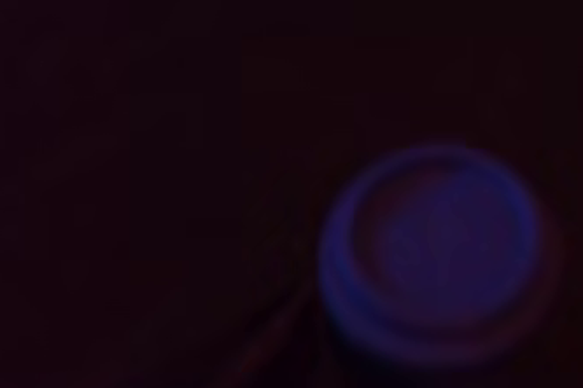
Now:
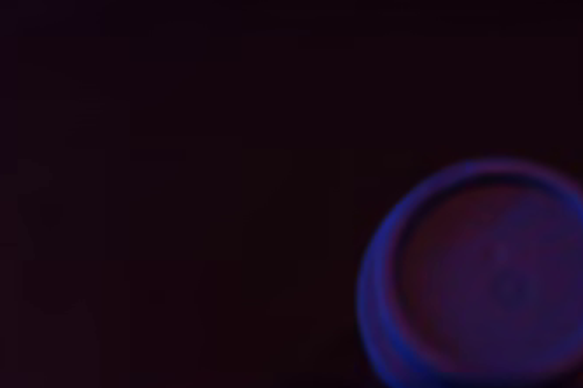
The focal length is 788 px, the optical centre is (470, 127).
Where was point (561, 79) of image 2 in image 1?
out of view
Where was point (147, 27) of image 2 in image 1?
out of view
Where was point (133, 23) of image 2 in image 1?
out of view
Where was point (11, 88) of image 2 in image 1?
out of view
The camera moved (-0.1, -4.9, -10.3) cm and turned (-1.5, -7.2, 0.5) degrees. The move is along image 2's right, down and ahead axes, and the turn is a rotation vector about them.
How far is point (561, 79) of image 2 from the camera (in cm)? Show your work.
Same point in image 1: out of view, so can't triangulate
Depth ≈ 34.9 cm
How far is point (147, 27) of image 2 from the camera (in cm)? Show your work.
Same point in image 1: out of view, so can't triangulate
Depth ≈ 34.7 cm
